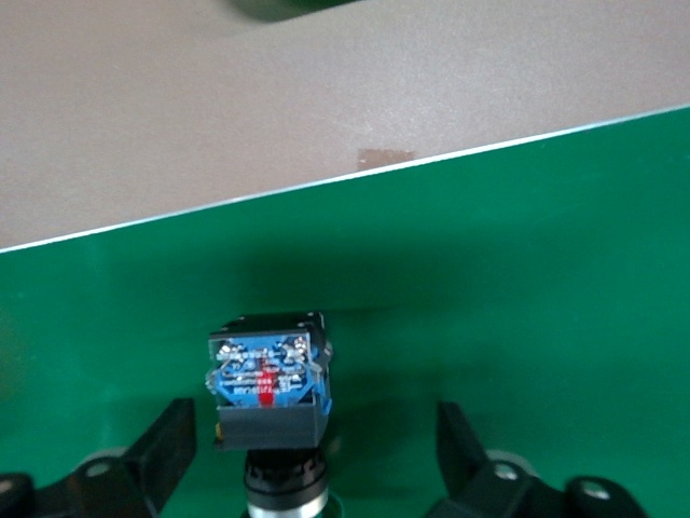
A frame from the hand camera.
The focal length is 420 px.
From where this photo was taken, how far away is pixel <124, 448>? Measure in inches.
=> Around 6.7 in.
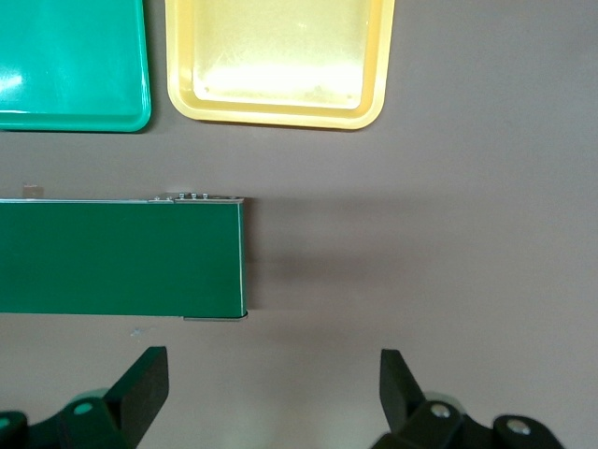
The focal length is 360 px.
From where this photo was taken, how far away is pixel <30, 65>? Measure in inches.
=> Around 18.2 in.
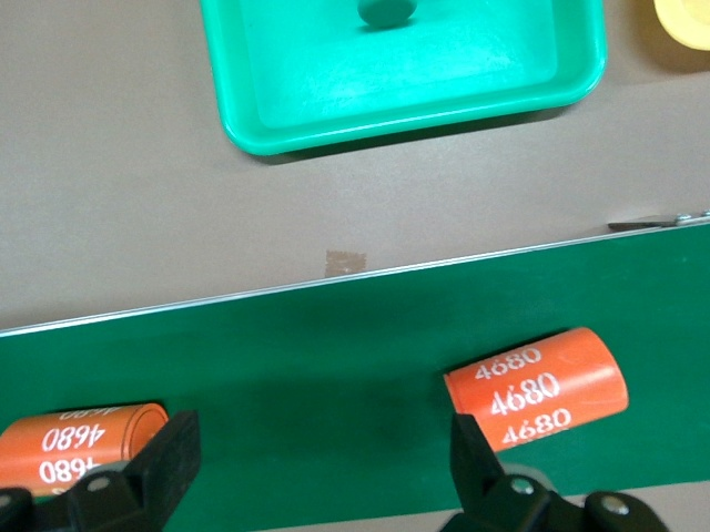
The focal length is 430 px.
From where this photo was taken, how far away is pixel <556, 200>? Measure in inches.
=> Around 11.9 in.
